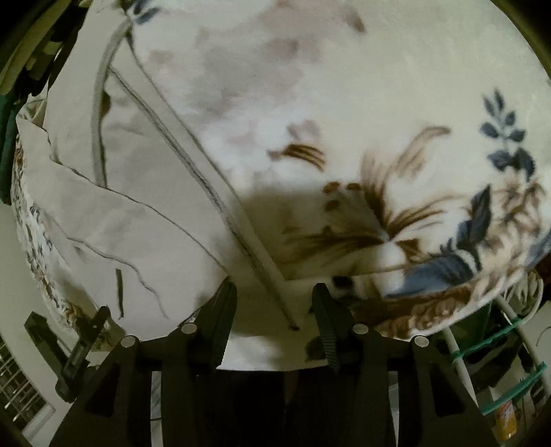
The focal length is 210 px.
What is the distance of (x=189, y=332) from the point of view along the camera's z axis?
0.07m

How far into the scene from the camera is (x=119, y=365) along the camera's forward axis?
1.87 inches
